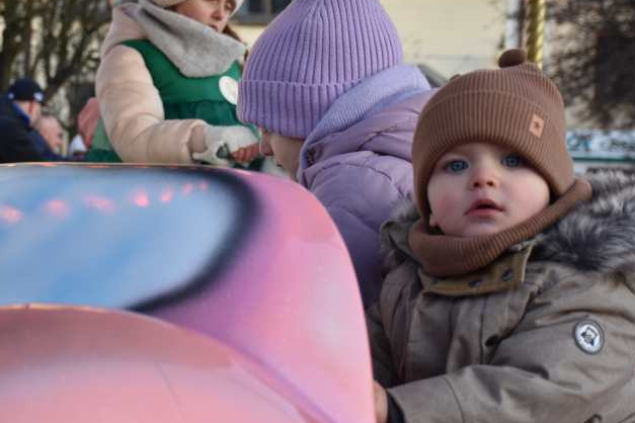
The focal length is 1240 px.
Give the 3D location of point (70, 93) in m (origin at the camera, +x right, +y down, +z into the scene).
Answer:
(-2.47, -1.18, 12.30)

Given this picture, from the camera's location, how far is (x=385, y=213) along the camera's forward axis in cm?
211

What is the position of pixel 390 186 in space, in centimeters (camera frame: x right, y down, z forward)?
(12, -4, 214)

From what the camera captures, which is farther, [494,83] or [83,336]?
[494,83]

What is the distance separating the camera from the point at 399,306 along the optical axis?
6.20 feet

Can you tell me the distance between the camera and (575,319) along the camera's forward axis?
169 cm

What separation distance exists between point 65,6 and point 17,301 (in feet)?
34.0

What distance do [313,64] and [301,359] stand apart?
1.09 m

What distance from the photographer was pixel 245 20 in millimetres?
18702

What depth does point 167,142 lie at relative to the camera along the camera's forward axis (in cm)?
312

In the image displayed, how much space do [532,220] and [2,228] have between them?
0.75 m

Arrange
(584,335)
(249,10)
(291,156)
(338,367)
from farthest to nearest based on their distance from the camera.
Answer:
1. (249,10)
2. (291,156)
3. (584,335)
4. (338,367)

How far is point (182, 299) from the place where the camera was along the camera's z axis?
1.35 metres

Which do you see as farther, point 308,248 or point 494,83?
point 494,83

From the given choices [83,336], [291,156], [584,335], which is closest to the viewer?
[83,336]

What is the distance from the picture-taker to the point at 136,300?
135cm

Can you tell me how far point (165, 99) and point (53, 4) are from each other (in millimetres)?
8279

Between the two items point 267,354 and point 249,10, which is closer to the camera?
point 267,354

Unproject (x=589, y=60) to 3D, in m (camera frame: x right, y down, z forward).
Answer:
(2.84, -1.58, 13.09)

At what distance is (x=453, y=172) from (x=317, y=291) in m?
0.53

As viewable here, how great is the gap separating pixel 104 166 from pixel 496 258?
0.58 m

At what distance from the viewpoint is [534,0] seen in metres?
3.12

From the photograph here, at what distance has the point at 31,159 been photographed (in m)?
5.80
